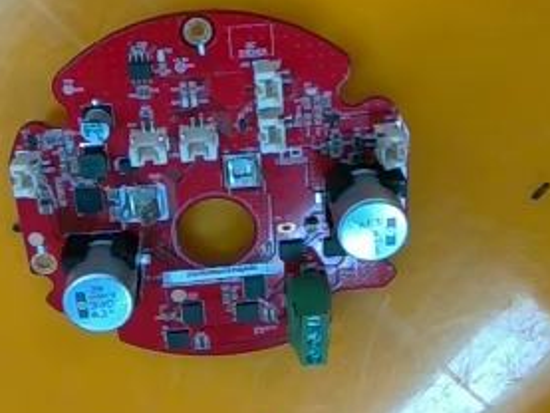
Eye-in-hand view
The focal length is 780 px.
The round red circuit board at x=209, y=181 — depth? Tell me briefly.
Somewhere near 7.1 inches.
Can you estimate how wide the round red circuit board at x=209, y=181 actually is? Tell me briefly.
roughly 3.5 inches
